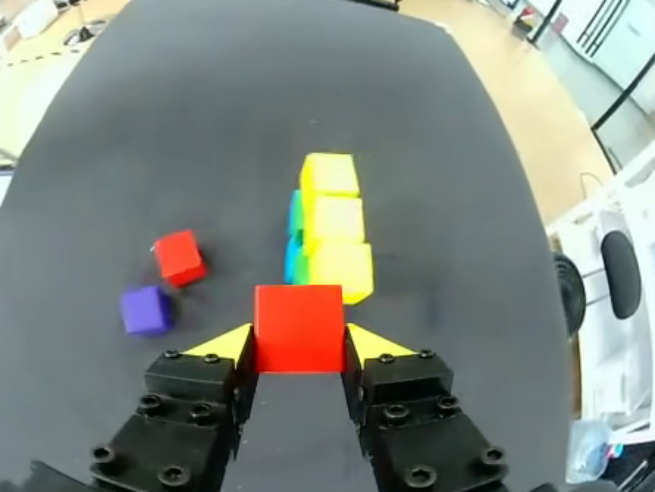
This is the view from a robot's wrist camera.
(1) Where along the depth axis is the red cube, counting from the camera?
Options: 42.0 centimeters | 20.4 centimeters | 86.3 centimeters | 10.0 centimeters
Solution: 10.0 centimeters
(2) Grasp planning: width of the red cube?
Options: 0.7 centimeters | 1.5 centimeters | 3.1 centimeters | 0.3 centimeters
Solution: 3.1 centimeters
